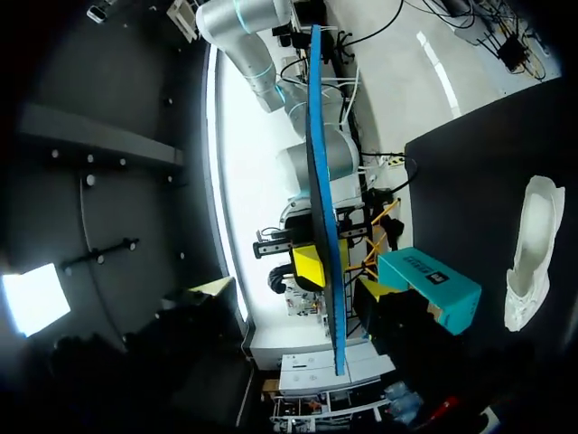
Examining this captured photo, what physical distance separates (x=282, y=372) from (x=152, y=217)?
3.099m

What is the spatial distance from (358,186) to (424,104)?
203.5cm

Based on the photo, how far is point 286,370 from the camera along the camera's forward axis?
2.255 meters

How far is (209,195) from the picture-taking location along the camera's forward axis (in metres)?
2.810

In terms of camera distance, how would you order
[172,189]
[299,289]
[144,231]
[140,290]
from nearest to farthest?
[140,290]
[144,231]
[172,189]
[299,289]

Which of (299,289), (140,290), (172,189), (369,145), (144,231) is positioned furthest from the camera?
(299,289)

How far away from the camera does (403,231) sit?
2021mm

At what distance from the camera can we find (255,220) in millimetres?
3159

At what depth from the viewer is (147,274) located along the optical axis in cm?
194.3

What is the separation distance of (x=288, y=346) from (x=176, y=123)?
4.475 metres

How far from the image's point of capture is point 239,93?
9.495ft

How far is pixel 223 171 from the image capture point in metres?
3.084

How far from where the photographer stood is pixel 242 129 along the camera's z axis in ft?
9.783

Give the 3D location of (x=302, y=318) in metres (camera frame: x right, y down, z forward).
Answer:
(0.194, 2.082, 3.337)

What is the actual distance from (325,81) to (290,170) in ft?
10.634

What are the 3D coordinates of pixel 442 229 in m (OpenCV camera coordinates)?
(0.459, 0.050, 0.449)

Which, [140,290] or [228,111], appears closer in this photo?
[140,290]

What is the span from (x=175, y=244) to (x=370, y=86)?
12.549ft

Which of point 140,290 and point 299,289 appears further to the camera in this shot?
point 299,289

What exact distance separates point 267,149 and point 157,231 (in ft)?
7.228

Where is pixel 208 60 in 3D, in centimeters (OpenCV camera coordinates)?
(-165.8, -297.7, 253.6)

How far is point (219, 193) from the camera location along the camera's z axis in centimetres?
295.1

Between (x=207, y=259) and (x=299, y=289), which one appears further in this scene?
(x=299, y=289)
